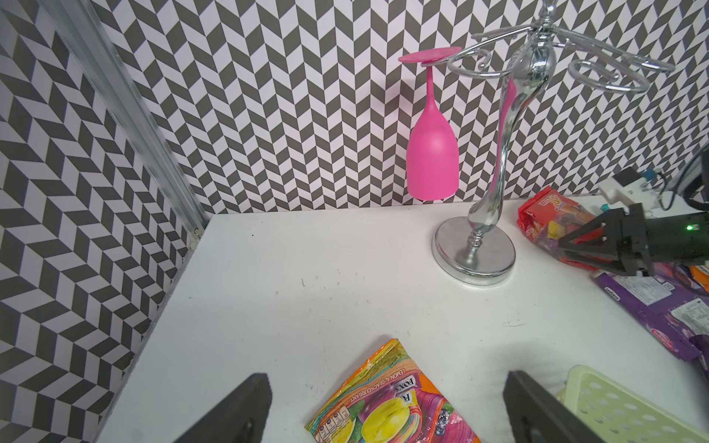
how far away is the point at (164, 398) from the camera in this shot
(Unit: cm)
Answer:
about 29.6 cm
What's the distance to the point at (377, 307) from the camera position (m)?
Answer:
about 0.384 m
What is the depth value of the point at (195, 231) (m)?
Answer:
about 0.517 m
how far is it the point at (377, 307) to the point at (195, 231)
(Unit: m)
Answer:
about 0.419 m
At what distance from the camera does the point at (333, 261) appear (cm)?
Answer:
about 44.4 cm
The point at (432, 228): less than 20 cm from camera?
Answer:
nope
